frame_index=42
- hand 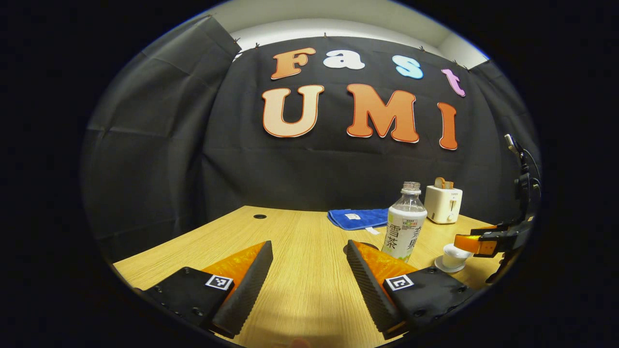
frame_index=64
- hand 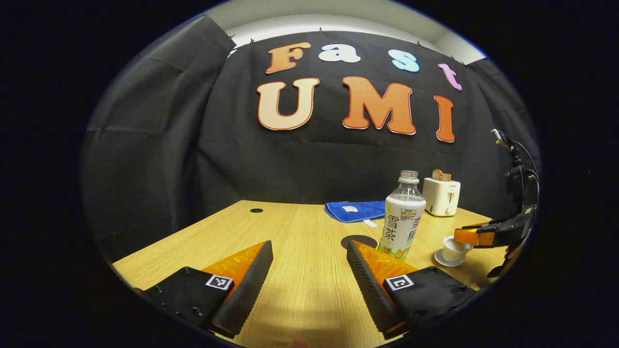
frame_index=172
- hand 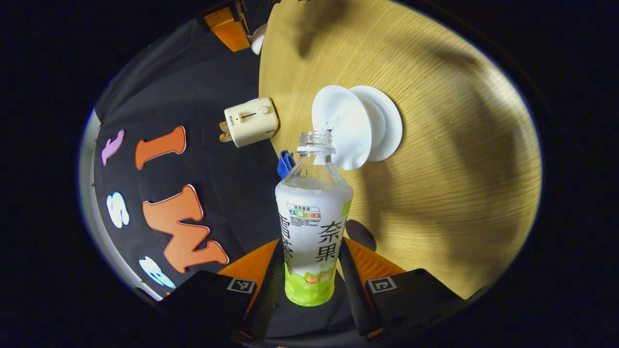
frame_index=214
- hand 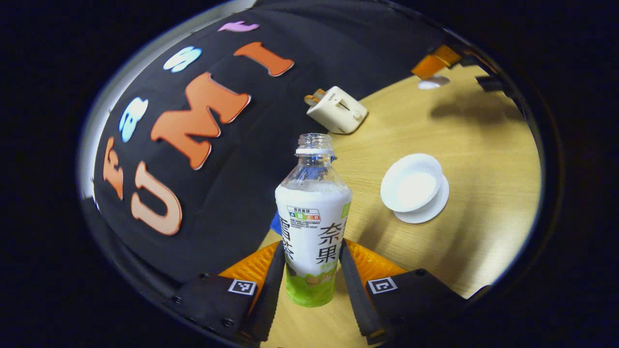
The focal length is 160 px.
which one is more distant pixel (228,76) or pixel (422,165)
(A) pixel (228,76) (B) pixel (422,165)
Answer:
(A) pixel (228,76)
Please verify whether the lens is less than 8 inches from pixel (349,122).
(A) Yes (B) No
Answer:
(B) No
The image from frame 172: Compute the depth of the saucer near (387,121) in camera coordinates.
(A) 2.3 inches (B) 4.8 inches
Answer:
(B) 4.8 inches
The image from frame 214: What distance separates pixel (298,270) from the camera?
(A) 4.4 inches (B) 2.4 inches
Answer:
(A) 4.4 inches
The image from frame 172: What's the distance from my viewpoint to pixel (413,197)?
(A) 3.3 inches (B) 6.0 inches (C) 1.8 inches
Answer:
(B) 6.0 inches
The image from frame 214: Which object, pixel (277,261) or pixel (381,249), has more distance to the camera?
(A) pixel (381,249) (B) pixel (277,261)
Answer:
(A) pixel (381,249)
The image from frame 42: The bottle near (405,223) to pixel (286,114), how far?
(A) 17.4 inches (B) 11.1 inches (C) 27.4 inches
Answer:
(C) 27.4 inches
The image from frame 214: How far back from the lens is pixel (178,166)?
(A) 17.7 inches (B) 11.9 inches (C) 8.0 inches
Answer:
(A) 17.7 inches
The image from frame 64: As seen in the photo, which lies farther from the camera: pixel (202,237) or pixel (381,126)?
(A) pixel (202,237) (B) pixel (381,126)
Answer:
(B) pixel (381,126)
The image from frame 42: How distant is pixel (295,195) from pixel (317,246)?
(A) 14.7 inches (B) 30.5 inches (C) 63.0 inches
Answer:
(A) 14.7 inches
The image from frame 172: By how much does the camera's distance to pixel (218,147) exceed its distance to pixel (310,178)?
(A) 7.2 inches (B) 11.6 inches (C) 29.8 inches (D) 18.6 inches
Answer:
(D) 18.6 inches
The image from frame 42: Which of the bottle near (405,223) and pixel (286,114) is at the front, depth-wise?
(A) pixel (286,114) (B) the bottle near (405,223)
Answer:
(B) the bottle near (405,223)
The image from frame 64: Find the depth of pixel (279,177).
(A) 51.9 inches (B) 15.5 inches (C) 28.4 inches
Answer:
(C) 28.4 inches
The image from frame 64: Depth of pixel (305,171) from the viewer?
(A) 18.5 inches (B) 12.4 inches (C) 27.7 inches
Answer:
(C) 27.7 inches
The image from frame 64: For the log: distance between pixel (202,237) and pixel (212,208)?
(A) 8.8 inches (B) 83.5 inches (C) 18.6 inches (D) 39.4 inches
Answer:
(C) 18.6 inches
